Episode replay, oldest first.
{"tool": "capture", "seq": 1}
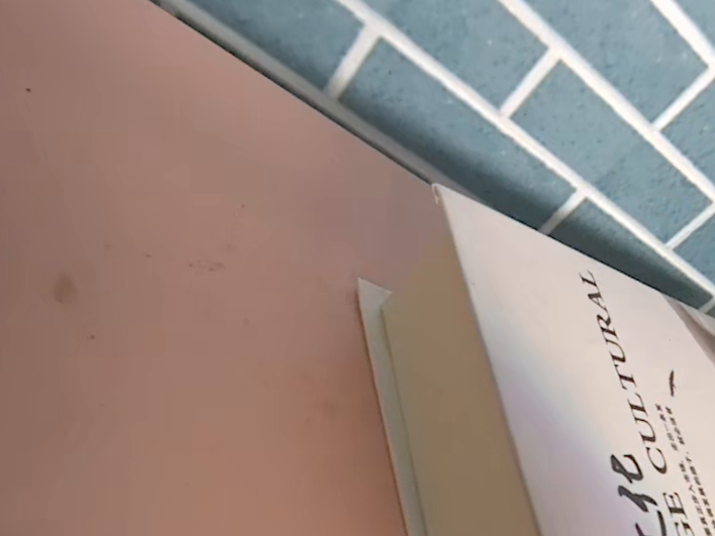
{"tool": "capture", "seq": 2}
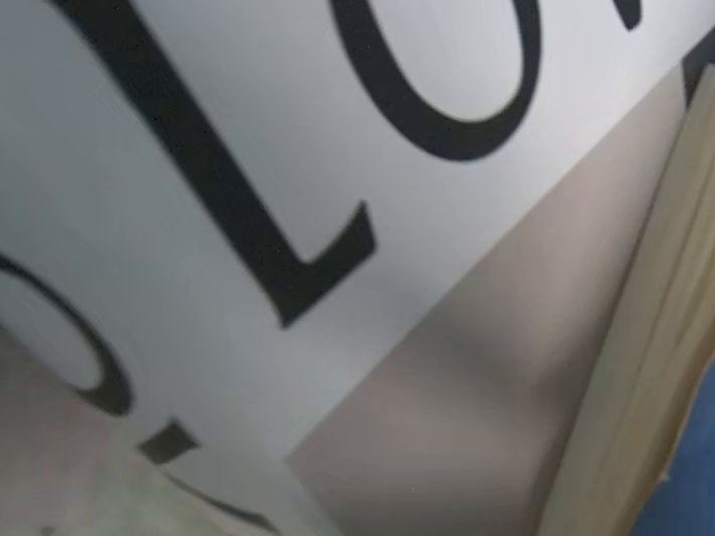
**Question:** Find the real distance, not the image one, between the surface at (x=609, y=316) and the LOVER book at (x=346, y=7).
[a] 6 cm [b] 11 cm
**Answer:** [a]

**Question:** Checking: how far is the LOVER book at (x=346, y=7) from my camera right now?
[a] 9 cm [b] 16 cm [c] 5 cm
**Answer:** [a]

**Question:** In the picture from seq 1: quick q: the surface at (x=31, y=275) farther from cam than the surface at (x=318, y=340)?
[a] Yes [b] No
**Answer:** [b]

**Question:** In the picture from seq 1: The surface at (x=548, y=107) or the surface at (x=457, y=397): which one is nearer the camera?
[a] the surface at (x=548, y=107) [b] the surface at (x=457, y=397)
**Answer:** [b]

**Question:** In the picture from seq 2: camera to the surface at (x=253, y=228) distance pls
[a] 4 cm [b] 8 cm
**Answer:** [b]

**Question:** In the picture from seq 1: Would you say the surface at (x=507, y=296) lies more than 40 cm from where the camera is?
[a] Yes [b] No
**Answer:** [b]

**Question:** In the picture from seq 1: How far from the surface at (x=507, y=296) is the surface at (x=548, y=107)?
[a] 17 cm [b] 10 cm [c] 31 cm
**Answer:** [a]

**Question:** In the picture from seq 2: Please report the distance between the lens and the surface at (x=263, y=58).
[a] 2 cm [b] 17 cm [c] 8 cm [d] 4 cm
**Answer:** [c]

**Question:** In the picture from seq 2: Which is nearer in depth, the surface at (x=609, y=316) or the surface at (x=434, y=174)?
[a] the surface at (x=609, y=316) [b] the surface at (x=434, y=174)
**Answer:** [b]

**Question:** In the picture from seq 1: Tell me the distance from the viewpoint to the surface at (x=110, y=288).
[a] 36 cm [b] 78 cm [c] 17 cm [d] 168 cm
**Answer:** [c]

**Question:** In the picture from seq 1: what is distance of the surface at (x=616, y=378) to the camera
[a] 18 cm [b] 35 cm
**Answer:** [a]

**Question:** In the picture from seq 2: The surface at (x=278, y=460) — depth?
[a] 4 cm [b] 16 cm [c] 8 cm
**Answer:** [c]

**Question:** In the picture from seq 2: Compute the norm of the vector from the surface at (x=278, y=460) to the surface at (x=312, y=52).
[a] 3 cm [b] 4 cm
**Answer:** [b]

